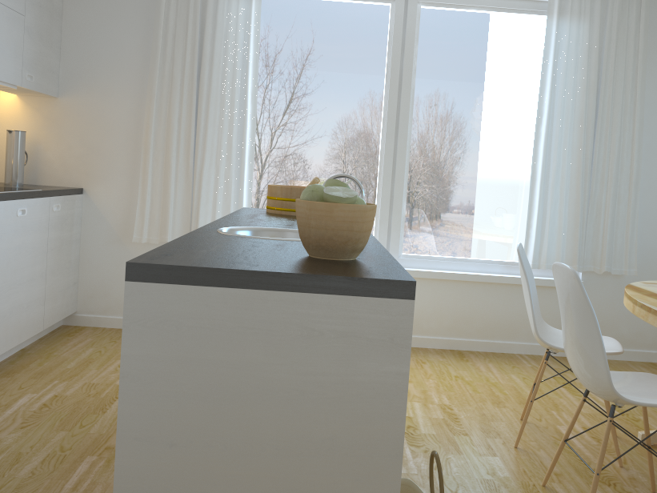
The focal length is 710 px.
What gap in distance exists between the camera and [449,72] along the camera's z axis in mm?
4897

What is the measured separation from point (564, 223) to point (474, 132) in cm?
88

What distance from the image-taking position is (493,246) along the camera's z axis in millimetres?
5029

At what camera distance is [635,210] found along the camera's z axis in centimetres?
486

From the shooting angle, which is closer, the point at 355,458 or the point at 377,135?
the point at 355,458

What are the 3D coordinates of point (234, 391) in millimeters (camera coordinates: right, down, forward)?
(-195, 302, 1493)

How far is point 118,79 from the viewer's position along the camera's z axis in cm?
477

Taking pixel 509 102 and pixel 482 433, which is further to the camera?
pixel 509 102

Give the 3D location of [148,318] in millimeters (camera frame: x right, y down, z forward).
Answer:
(-371, 147, 1474)

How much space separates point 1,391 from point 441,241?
2.93 m

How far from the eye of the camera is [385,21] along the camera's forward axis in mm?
4851

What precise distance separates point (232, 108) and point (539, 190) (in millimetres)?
2157

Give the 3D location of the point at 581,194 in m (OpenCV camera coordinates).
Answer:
(1.72, -0.35, 4.78)

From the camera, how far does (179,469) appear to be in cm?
151

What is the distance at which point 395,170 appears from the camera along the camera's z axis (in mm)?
4933

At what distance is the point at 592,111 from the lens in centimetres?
475

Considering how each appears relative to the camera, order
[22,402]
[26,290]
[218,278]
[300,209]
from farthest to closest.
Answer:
[26,290] → [22,402] → [300,209] → [218,278]

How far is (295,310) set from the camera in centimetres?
148

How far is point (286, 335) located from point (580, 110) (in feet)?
12.8

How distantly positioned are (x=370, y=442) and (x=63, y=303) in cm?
363

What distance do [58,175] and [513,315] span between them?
10.8 ft

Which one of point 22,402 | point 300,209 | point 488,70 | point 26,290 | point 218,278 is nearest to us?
point 218,278

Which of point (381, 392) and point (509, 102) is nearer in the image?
point (381, 392)
